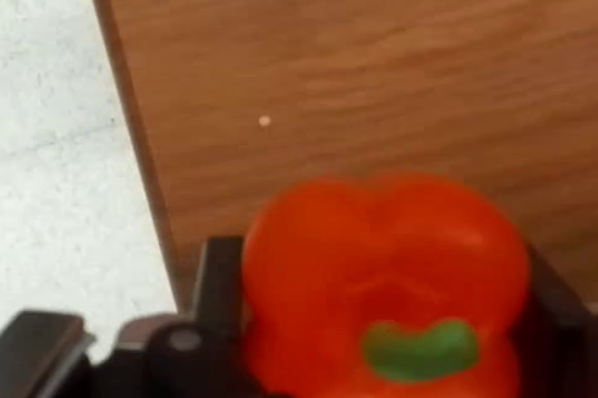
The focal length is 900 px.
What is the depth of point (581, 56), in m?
0.222
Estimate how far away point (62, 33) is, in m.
1.005
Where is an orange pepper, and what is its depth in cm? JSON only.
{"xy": [385, 259], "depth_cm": 14.4}
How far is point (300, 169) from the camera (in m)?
0.239
